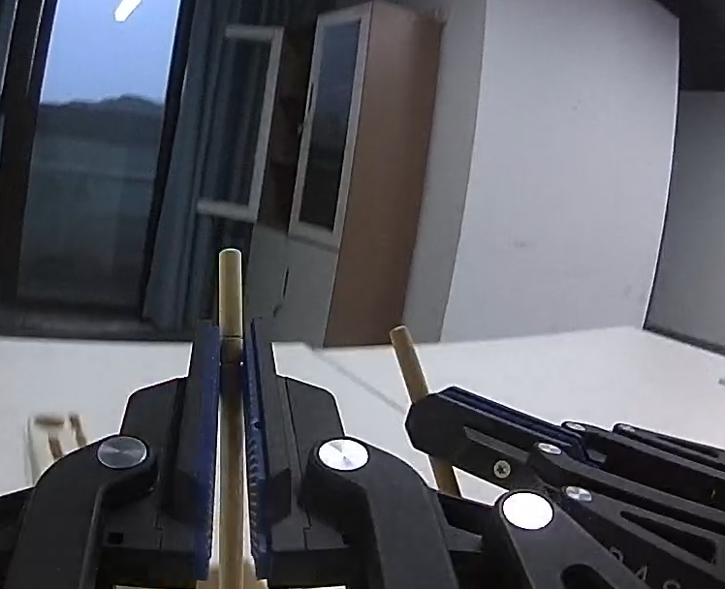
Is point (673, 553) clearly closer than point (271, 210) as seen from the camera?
Yes

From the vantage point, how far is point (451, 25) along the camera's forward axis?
90.66 inches

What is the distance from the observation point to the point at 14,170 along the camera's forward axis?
259.9 cm

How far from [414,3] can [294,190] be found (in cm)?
103.9

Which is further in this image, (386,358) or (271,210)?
(271,210)

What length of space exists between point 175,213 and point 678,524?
3071 mm

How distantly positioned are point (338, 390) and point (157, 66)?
8.648ft

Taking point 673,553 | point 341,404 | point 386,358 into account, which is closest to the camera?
point 673,553

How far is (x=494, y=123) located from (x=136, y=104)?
73.41 inches

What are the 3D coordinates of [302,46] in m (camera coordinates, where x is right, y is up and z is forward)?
(-0.255, 1.165, 2.624)

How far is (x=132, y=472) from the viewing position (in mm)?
81

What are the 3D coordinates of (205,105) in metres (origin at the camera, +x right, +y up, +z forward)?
(-0.794, 0.974, 2.875)

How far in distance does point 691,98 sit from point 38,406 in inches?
181.68

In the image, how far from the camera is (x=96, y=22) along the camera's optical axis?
263.5 cm

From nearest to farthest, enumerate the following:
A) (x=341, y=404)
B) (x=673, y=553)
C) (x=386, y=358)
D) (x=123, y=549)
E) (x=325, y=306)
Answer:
(x=123, y=549) → (x=673, y=553) → (x=341, y=404) → (x=386, y=358) → (x=325, y=306)

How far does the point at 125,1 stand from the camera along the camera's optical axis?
2677 millimetres

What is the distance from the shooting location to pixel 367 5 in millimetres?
2150

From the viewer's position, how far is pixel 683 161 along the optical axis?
12.950ft

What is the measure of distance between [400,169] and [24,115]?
1.899 metres

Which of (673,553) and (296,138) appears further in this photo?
(296,138)

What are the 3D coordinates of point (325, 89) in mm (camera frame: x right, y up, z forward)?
(-143, 867, 2426)

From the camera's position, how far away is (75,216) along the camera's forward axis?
9.424 ft

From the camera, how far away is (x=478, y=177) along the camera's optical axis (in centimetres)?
228.8
